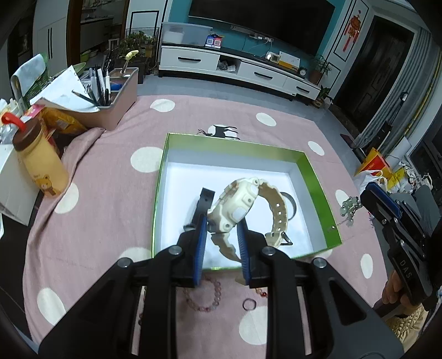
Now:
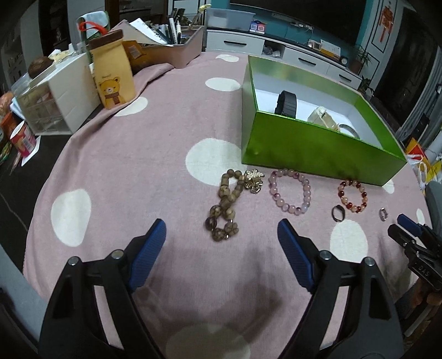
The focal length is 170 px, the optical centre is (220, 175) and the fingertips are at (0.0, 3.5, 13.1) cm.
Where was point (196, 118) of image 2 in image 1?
[119, 221]
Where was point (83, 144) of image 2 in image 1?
[38, 243]
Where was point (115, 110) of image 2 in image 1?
[53, 204]
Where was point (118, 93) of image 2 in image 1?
[52, 187]
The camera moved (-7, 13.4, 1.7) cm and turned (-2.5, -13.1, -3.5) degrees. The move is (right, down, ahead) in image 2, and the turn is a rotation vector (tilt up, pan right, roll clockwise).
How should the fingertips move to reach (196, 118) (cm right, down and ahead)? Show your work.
Match in image 1: (119, 221)
Lens distortion: too large to triangulate
Depth by eye: about 23.6 cm
Right of the camera: about -3.6 cm
Down from the camera: about -8.2 cm
From the fingertips = (right, down, depth) - fingertips = (-3.6, -8.2, 23.6) - (0.0, 3.5, 13.1) = (-3.6, -11.7, 10.5) cm
If I closed now, would that point be between the fingertips? no
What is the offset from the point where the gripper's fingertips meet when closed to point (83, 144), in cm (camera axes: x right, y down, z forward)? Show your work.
Match in image 1: (38, 243)
Lens distortion: too large to triangulate
Depth by eye: about 18.5 cm
Right of the camera: about -20.0 cm
Down from the camera: about -4.5 cm
From the fingertips = (right, down, depth) - fingertips = (-20.0, -4.5, 18.5) - (0.0, 3.5, 13.1) = (-20.0, -8.0, 5.4) cm
If I closed now, would that point be between the fingertips? no
